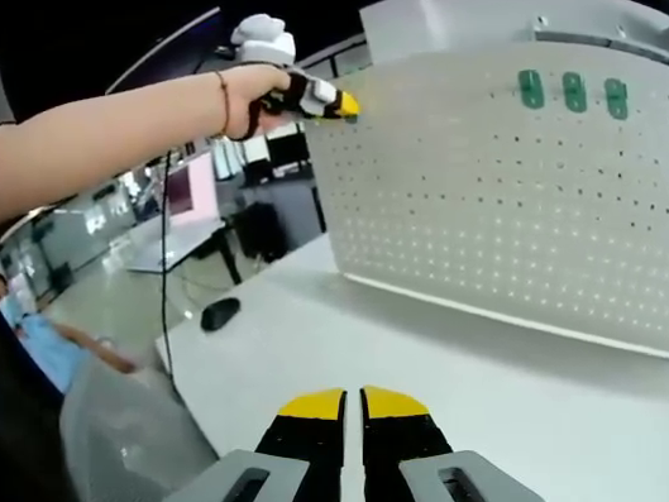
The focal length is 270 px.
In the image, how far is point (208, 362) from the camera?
0.398 m

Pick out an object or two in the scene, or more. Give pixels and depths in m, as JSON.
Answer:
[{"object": "dark mouse", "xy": [219, 314], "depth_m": 0.497}, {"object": "white table", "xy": [449, 367], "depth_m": 0.292}, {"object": "mounting plate", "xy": [550, 202], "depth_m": 0.228}]

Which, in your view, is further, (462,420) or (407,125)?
(407,125)

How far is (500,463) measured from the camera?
0.517 feet

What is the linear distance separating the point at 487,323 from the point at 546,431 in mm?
194

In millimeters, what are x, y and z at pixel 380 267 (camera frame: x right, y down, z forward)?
(81, 29, 475)

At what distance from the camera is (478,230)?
12.33 inches

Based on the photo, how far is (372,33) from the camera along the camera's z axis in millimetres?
2145

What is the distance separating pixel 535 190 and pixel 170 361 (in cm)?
60.4

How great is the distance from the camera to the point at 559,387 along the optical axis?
19.9cm

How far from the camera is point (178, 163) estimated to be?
805 millimetres

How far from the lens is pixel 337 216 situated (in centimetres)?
49.5

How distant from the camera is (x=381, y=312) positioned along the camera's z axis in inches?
16.82

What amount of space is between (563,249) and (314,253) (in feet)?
1.891

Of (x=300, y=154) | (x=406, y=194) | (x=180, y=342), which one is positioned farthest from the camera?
(x=300, y=154)

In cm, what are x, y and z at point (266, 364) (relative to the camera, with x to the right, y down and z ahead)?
(-10.6, 17.1, 37.2)

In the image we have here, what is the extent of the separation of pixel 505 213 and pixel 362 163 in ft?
0.735
